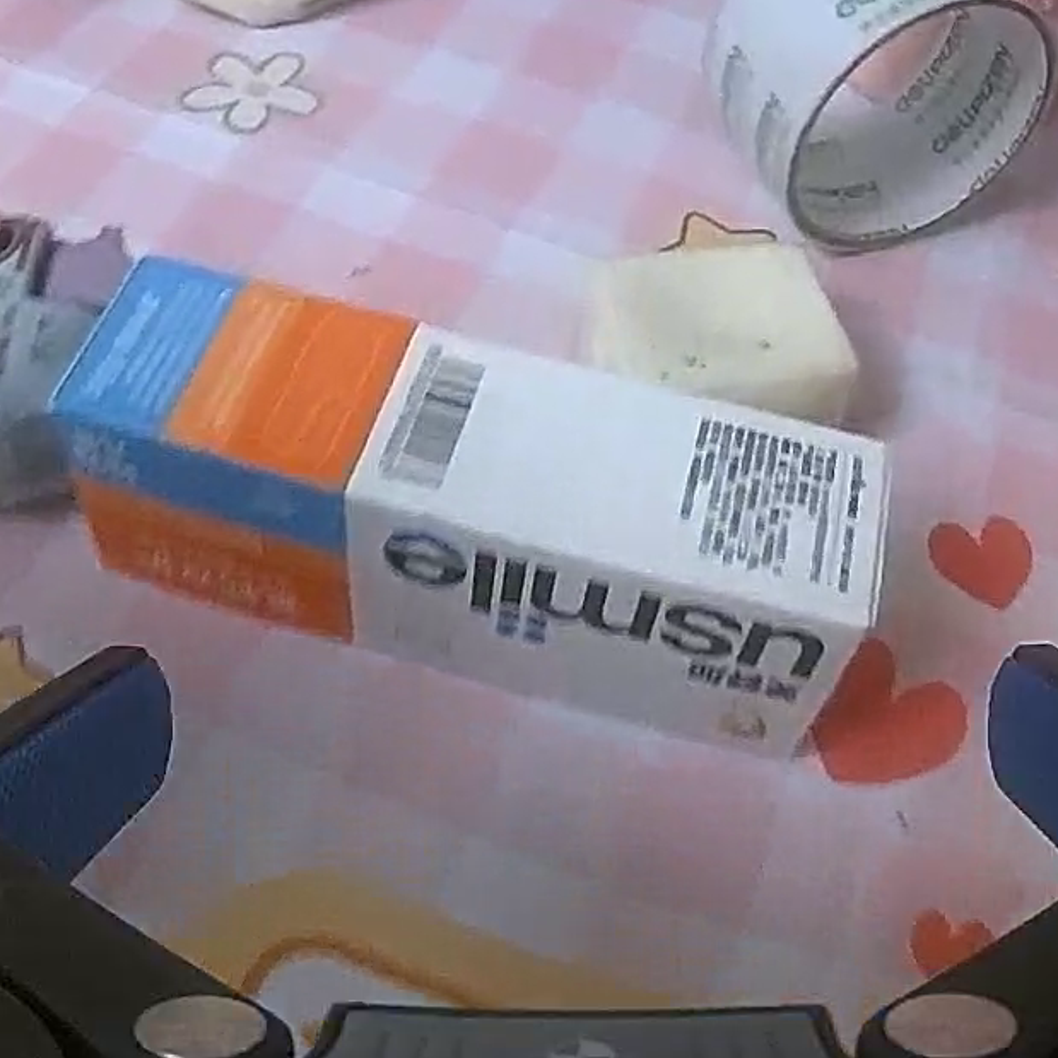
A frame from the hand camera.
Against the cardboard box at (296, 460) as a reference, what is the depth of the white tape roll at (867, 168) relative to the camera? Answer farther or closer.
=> Farther
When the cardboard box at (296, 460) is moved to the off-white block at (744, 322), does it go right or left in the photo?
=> Right
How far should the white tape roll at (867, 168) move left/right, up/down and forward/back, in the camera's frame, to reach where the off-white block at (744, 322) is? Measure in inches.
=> Left: 1.8 inches, down: 1.8 inches and back: 3.0 inches
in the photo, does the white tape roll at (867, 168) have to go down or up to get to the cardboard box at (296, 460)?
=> Down
